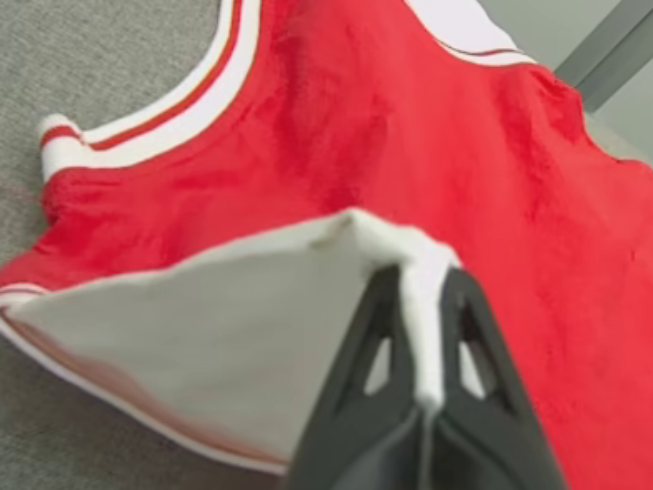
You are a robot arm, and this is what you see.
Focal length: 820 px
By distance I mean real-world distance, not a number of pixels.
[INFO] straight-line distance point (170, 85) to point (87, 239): 7.5 cm.
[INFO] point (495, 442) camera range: 8.0 cm.
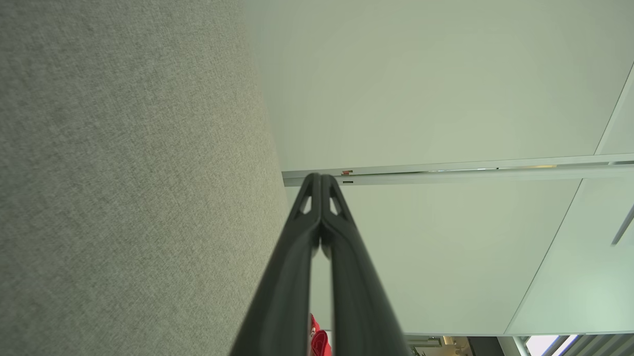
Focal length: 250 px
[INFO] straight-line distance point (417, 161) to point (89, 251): 76.1 cm.
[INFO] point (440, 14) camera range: 55.9 cm.
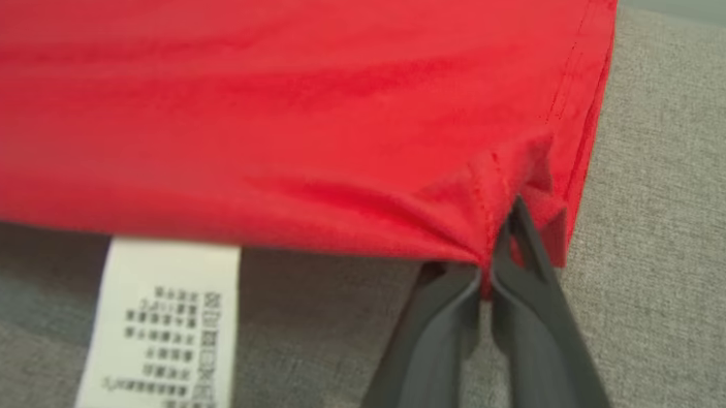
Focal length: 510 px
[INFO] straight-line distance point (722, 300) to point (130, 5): 25.9 cm.
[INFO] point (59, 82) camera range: 20.6 cm.
